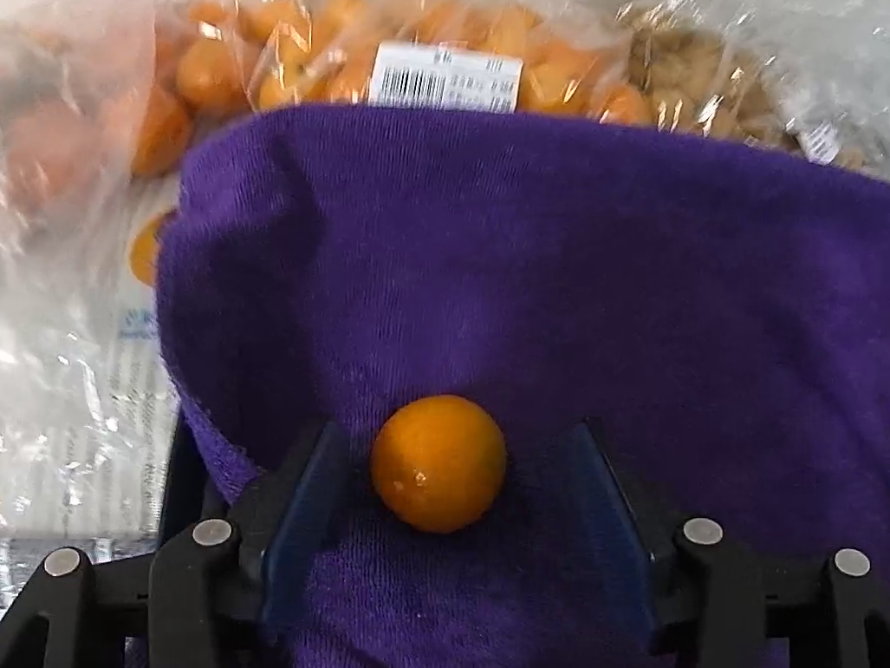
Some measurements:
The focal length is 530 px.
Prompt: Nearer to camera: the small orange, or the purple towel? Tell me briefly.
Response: The nearer one is the small orange.

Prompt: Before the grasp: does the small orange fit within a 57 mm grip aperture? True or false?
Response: true

